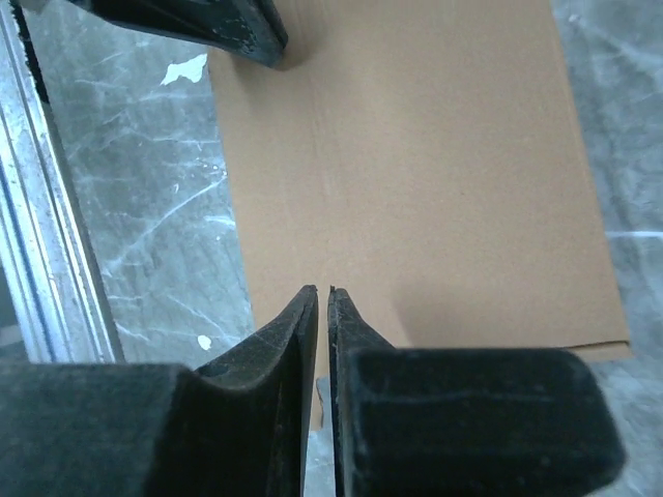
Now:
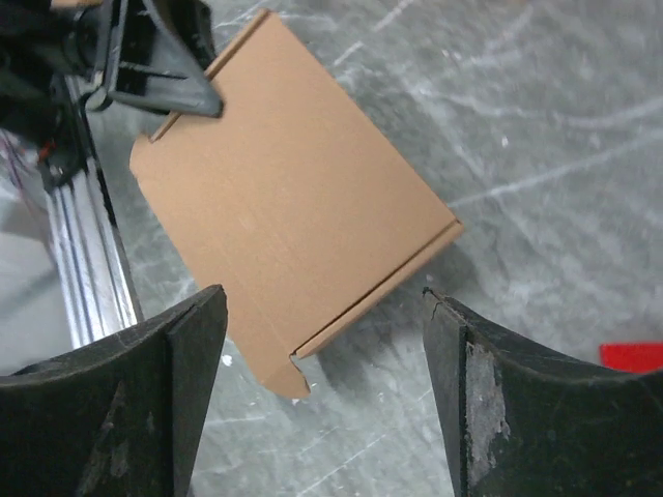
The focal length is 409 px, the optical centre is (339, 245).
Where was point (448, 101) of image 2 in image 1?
[613, 53]
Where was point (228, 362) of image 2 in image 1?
[205, 345]
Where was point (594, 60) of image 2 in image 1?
out of view
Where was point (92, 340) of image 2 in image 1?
[26, 259]
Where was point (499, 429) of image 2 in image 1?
on the gripper
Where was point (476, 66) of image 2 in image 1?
out of view
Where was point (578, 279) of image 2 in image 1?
out of view
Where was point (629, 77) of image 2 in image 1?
out of view
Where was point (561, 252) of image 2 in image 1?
out of view
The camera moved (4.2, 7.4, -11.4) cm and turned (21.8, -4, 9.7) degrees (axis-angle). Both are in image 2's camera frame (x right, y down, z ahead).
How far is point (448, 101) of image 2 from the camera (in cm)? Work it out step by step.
Match in image 1: (613, 53)
Lens distortion: small
With the camera's turn undone = (613, 53) rotated by (-21.8, 4, -9.7) degrees = (600, 175)
Parallax in x = 600 − 448 = 152 px
Pixels from centre = 600 − 339 = 261 px
Depth = (focal length × move right − pixels from centre × move ahead) ÷ parallax = (409 × 4.2 − 261 × (-11.4)) ÷ 152 = (1717.8 − (-2975.4)) ÷ 152 = 4693.2 ÷ 152 = 30.9 cm
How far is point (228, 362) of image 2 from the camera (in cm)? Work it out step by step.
Match in image 1: (205, 345)
Lens distortion: small
With the camera's turn undone = (205, 345) rotated by (-21.8, 4, -9.7) degrees = (249, 557)
Parallax in y = 557 − 362 = 195 px
Pixels from centre = 557 − 245 = 312 px
Depth = (focal length × move down − pixels from centre × move ahead) ÷ parallax = (409 × 7.4 − 312 × (-11.4)) ÷ 195 = (3026.6 − (-3556.8)) ÷ 195 = 6583.4 ÷ 195 = 33.8 cm
